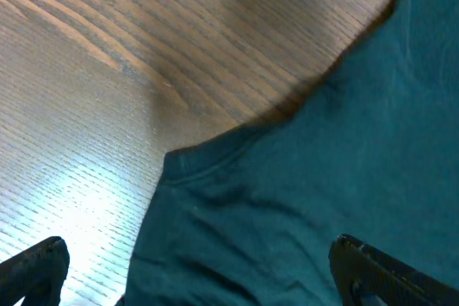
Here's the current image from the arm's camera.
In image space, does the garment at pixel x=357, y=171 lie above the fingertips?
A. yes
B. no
A
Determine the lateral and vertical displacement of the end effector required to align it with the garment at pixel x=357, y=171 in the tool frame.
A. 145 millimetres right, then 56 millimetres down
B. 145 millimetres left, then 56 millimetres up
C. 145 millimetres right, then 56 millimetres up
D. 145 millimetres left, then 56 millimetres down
A
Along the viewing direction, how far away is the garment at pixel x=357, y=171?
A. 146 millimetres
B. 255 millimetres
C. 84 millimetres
B
